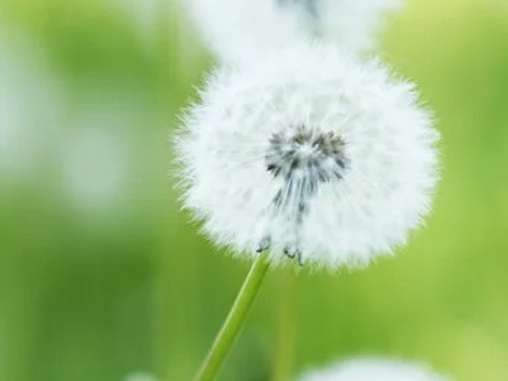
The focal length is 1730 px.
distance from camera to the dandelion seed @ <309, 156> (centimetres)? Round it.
29 cm.
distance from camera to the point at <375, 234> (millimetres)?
It's about 297 mm away.
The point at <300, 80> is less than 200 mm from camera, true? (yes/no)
No.
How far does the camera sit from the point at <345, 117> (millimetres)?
Approximately 297 mm.
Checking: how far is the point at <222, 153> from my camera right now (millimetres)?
It's 302 mm away.
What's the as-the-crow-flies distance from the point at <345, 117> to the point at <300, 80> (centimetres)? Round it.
~1 cm
